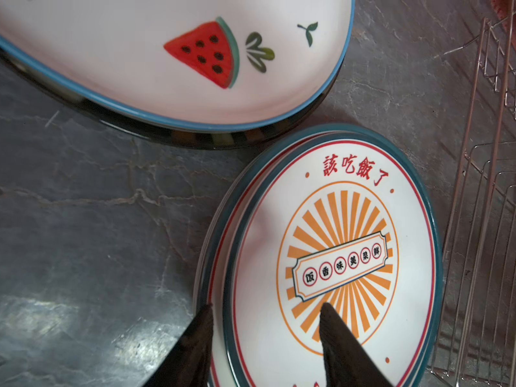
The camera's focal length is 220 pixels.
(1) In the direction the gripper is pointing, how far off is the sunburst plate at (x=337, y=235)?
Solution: About 2.4 inches.
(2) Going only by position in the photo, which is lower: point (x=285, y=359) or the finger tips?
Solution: Point (x=285, y=359) is lower in the photo.
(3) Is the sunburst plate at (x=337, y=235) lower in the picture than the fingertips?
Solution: No.
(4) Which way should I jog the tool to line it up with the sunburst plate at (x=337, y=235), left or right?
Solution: Going by the photo, right.
